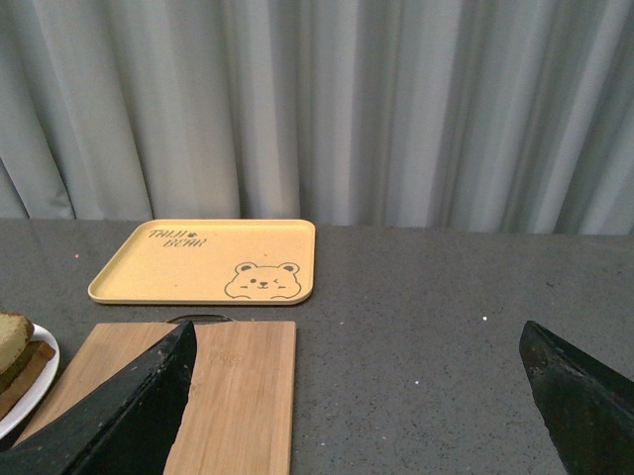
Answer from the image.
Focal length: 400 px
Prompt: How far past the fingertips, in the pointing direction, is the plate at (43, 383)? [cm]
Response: 19.0 centimetres

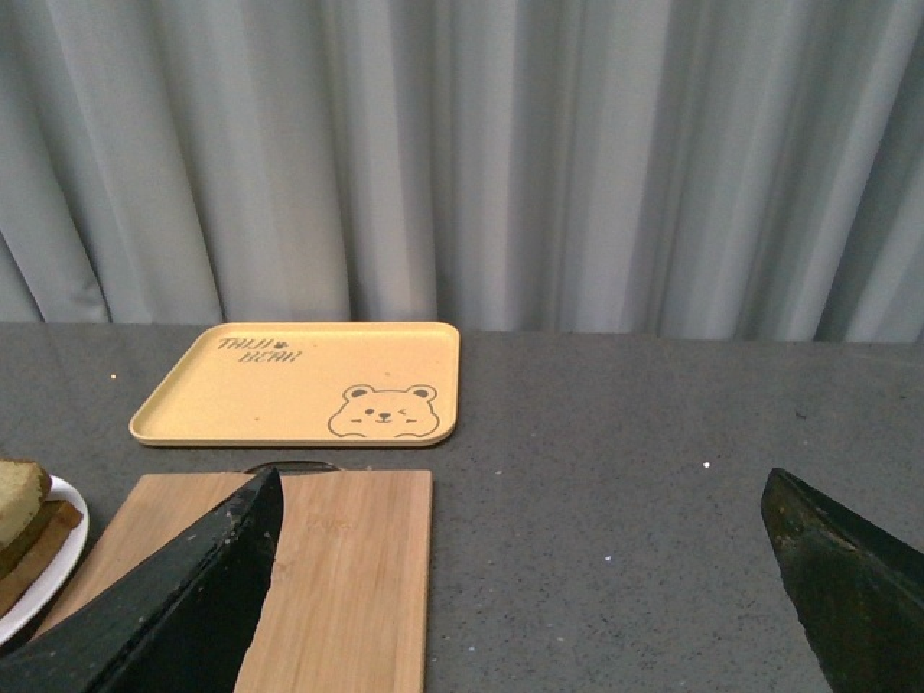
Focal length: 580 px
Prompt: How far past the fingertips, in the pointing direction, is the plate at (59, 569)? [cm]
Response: 18.5 centimetres

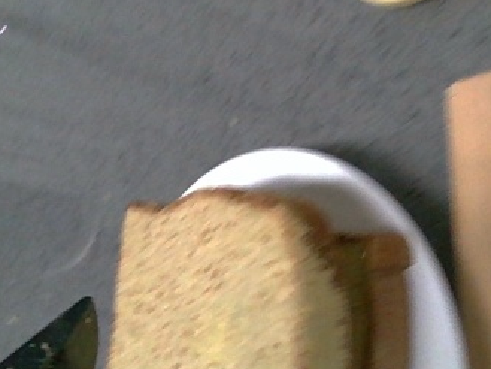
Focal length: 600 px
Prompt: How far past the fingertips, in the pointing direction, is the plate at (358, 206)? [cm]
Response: 10.6 centimetres

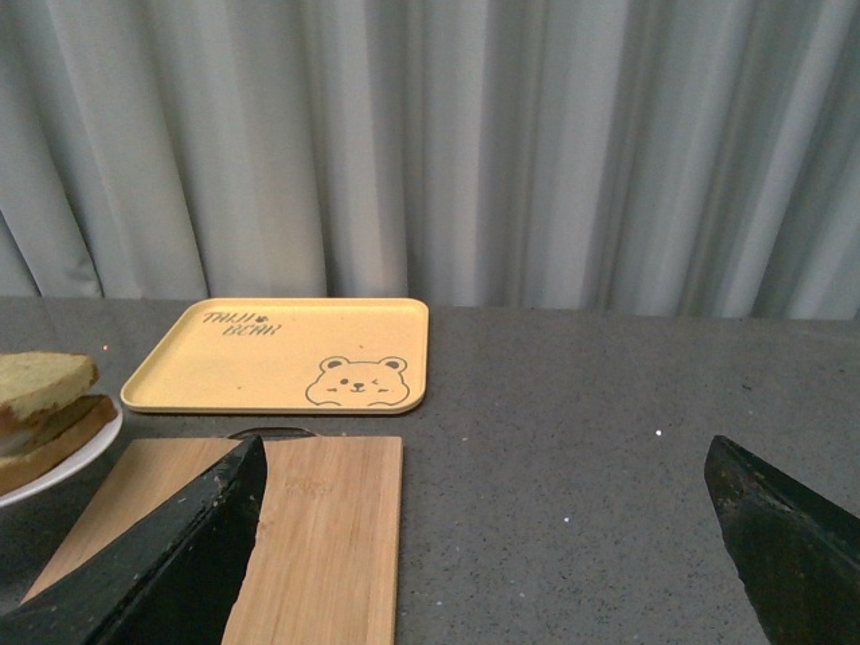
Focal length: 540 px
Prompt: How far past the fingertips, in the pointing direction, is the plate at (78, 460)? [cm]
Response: 18.8 centimetres

